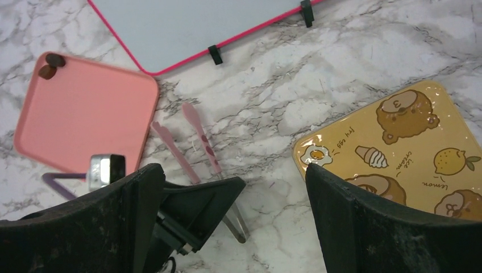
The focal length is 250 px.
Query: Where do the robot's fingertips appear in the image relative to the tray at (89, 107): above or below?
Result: below
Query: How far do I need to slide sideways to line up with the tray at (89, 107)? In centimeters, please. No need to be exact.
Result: 29 centimetres left
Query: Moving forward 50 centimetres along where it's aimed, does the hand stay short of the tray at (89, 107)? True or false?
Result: false
